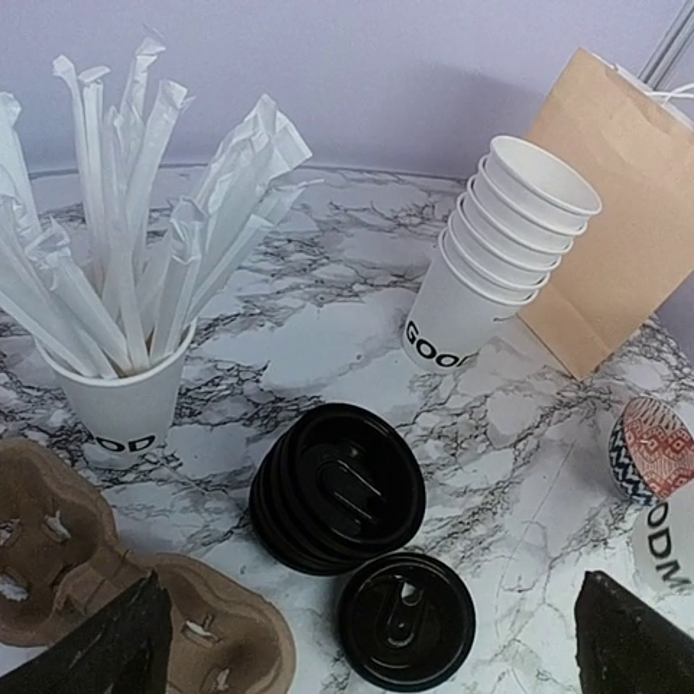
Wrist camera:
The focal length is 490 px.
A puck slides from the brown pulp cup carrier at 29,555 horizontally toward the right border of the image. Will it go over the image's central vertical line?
yes
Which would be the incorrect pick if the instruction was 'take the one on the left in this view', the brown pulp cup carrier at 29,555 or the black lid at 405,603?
the black lid
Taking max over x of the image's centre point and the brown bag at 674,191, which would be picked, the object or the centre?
the object
